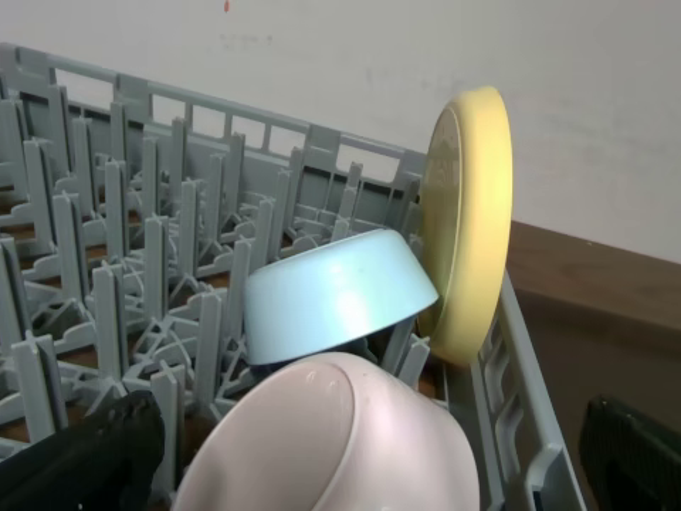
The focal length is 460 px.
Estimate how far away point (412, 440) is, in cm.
14.4
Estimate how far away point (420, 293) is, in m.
0.250
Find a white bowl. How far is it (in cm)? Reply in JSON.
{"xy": [342, 290], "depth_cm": 23.1}
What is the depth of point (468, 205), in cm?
23.3
